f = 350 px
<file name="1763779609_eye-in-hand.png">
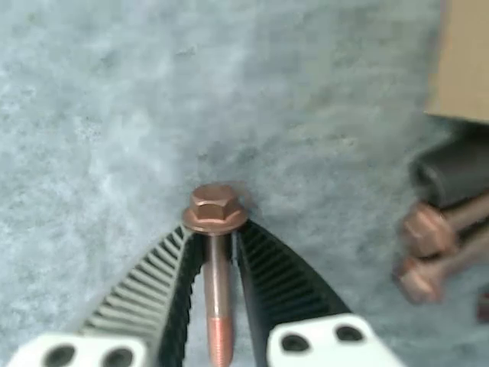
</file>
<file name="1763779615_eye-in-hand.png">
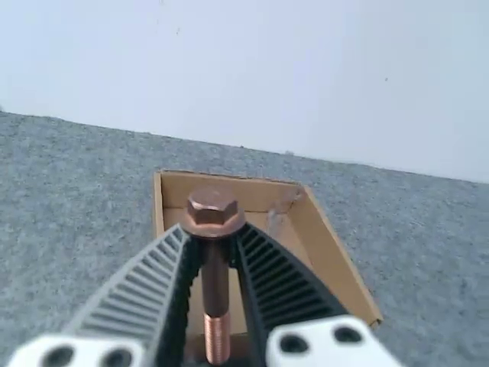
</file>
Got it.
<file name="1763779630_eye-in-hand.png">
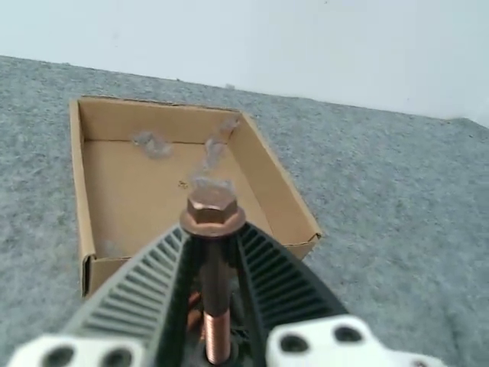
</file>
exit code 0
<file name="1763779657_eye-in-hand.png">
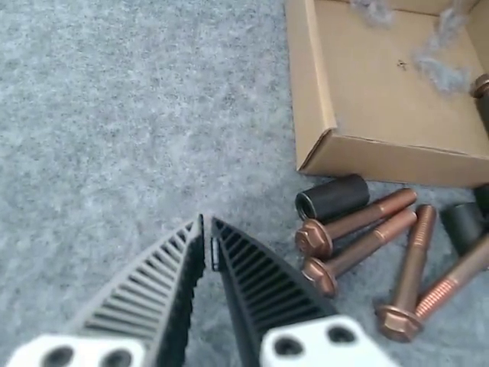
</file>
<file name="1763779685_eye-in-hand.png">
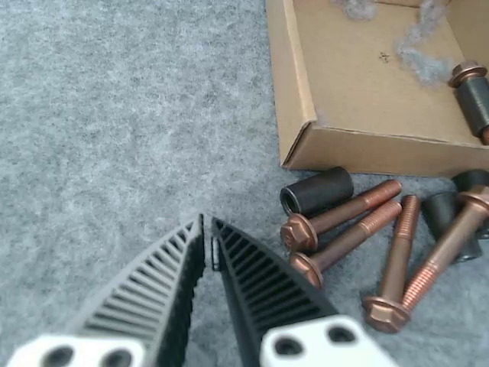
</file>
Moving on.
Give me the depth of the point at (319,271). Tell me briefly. Approximately 15.5 cm.
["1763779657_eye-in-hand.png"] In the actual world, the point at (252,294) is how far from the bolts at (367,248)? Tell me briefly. 9.2 cm or so.
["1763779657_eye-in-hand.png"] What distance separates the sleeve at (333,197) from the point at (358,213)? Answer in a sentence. I'd say 1.8 cm.
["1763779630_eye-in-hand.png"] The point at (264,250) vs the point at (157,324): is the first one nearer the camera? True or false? False.
